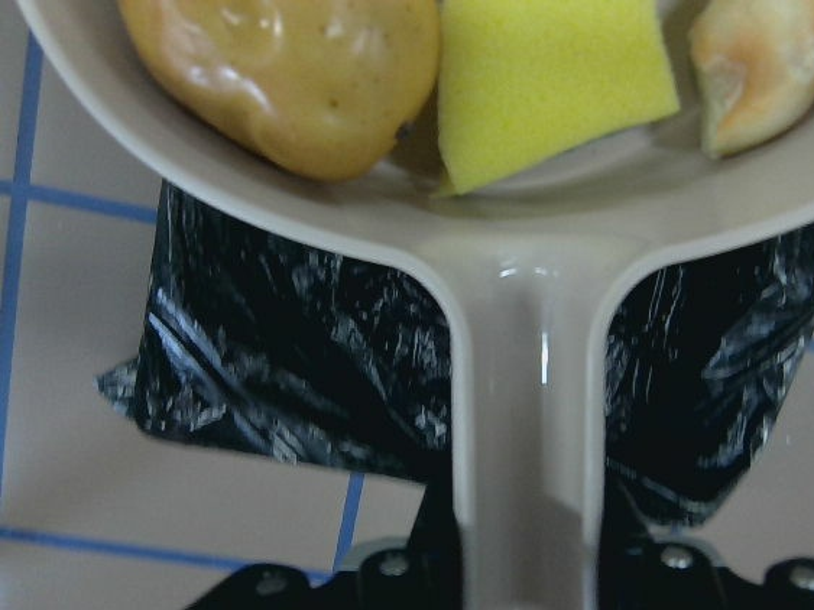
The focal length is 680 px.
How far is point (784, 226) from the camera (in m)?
0.14
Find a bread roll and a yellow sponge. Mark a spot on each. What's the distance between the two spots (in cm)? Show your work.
Bread roll: at (767, 65), depth ≈ 16.2 cm
Yellow sponge: at (550, 74), depth ≈ 16.5 cm
Gap across the image ≈ 5.2 cm
Depth gap = 16.5 - 16.2 = 0.3 cm
Total distance = sqrt(gap across the image^2 + depth gap^2) = sqrt(5.2^2 + 0.3^2) = 5.2 cm
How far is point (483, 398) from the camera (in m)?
0.13
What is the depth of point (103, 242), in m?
0.41
